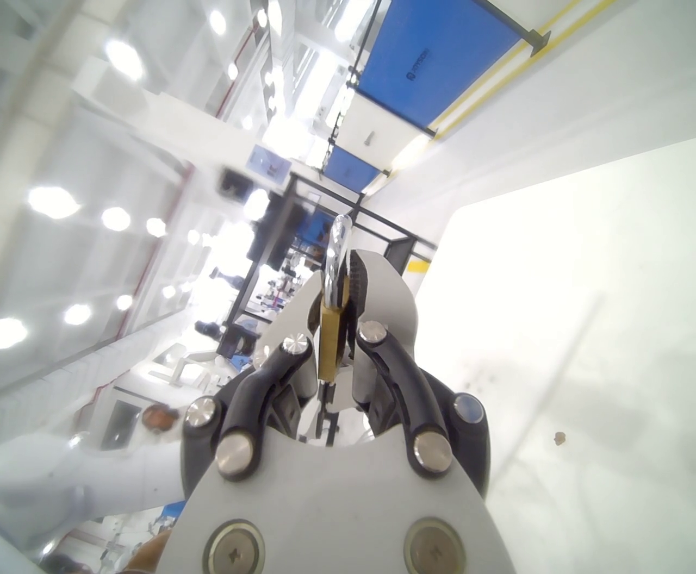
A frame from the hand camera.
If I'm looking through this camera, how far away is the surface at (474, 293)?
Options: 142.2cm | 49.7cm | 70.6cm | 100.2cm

49.7cm

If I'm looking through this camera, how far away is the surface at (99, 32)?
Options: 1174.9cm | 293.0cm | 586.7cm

293.0cm

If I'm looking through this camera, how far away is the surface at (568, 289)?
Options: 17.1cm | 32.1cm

32.1cm

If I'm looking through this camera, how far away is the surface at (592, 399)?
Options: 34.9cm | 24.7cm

24.7cm

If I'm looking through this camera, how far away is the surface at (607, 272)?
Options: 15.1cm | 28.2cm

28.2cm

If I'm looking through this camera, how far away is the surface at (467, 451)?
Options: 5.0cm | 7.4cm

7.4cm

